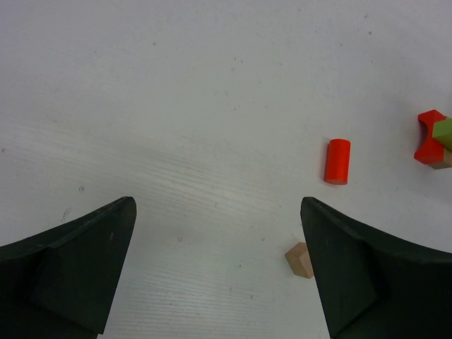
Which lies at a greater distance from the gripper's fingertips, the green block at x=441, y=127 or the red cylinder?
The green block.

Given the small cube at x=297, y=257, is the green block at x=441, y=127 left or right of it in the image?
Right.

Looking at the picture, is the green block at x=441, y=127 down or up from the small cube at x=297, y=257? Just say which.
Up.

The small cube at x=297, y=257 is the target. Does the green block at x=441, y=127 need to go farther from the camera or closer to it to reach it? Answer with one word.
Closer.

